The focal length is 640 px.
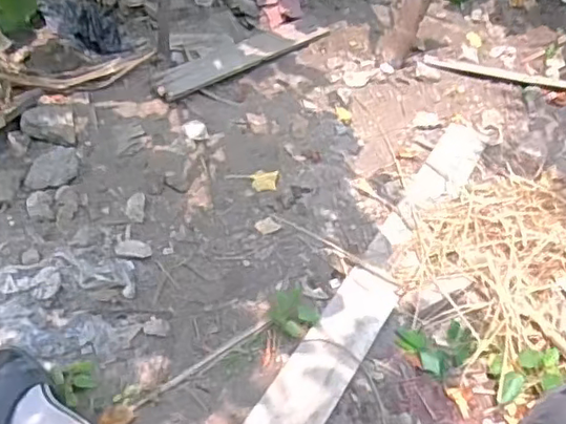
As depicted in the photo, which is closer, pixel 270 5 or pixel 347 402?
pixel 347 402

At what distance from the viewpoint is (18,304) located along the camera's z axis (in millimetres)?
1153

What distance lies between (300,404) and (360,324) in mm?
217

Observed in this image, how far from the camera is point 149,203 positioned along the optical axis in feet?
4.483

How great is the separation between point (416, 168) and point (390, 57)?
395 mm

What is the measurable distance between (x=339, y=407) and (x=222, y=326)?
25.4 cm

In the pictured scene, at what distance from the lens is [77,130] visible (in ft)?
4.701

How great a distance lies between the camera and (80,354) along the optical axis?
1.088 metres

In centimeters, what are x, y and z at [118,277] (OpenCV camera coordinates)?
(-31.4, 12.5, 121.9)

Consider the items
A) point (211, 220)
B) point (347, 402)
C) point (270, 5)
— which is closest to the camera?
point (347, 402)

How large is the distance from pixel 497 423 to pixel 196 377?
510 mm

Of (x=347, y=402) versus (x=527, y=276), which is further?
(x=527, y=276)

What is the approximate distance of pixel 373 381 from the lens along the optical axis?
1.116m

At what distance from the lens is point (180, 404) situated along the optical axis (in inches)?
41.14

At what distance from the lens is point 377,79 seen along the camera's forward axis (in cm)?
174.6

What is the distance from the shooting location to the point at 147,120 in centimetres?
149.8

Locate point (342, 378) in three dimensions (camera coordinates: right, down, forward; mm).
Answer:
(103, 286, 1108)

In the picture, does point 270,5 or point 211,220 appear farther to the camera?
point 270,5

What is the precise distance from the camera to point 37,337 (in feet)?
3.617

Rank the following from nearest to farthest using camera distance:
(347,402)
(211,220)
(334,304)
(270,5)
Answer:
(347,402)
(334,304)
(211,220)
(270,5)

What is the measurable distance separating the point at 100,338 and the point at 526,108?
1266 millimetres

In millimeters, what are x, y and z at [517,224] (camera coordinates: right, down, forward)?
(491, 25, 1364)

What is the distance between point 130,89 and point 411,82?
2.443 feet
